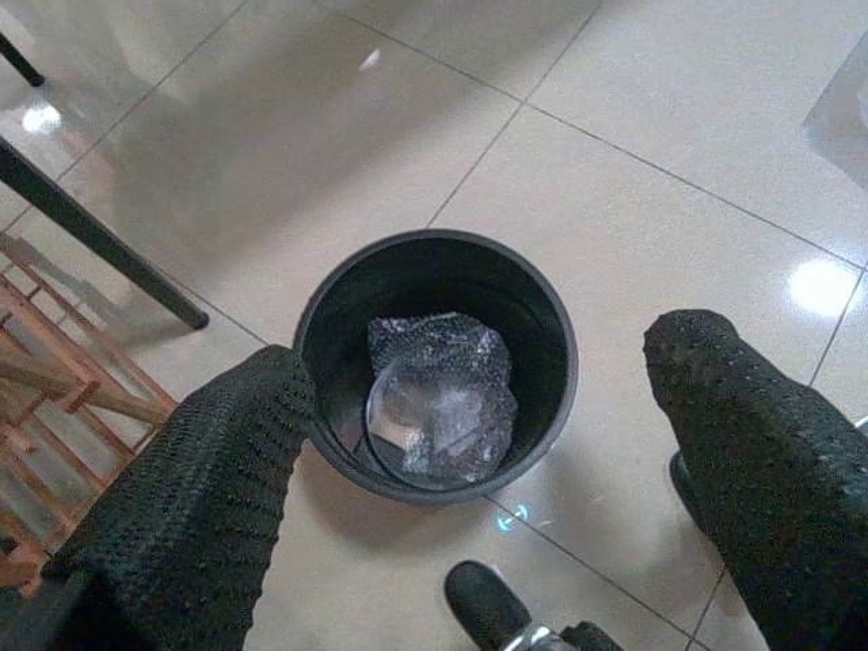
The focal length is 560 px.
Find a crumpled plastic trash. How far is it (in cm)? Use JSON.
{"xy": [442, 400], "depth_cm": 67.1}
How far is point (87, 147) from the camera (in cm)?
83.7
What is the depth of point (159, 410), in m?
0.57
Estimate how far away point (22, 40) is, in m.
0.90
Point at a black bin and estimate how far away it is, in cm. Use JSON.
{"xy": [549, 339], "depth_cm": 51.5}
